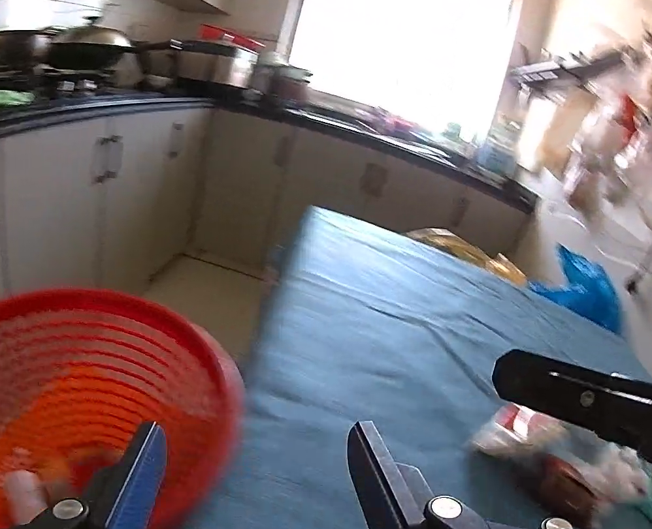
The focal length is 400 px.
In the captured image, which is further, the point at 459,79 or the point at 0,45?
the point at 459,79

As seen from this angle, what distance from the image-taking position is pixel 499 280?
2.095ft

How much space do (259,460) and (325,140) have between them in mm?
1569

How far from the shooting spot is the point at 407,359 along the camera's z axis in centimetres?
32.6

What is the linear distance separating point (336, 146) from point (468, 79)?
1.014 metres

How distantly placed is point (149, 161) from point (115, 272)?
1.287 feet

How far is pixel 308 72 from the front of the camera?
184.7 centimetres

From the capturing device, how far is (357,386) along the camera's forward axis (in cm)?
27.2

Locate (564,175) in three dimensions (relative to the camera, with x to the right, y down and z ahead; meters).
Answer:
(0.884, -0.353, 1.270)

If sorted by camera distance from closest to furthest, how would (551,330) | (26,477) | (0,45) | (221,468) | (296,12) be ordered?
(221,468), (26,477), (551,330), (0,45), (296,12)

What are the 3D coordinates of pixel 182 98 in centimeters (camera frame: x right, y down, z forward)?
(-48.7, -61.7, 130.0)

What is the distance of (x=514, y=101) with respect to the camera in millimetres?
1845

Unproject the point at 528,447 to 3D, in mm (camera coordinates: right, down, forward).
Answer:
(138, 111, 219)

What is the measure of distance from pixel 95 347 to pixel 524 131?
83.74 inches

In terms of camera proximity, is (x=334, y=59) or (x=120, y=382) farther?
(x=334, y=59)

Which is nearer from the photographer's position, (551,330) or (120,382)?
(120,382)

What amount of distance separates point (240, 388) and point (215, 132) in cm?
162.3

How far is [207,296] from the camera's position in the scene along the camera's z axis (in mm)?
1626

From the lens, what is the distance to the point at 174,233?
63.64 inches

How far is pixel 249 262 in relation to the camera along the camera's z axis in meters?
1.870

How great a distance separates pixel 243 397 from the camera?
22.2 cm

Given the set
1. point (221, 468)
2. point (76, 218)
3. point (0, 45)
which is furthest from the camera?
point (76, 218)

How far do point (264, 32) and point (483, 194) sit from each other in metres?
1.412
